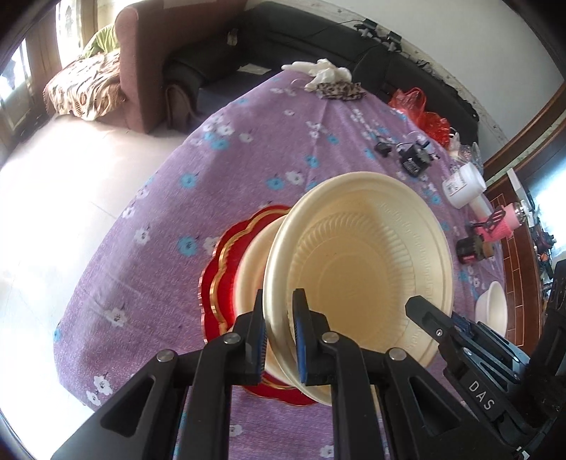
- the cream ribbed plate at (364, 269)–the spot at pixel (360, 212) distance (millimetres): 43
- the purple flowered tablecloth at (159, 255)–the spot at pixel (178, 177) distance (millimetres): 104
- the spot at pixel (241, 107)–the spot at pixel (307, 311) distance (millimetres): 365
- the spot at pixel (258, 124)–the spot at pixel (242, 365) distance (millimetres): 346
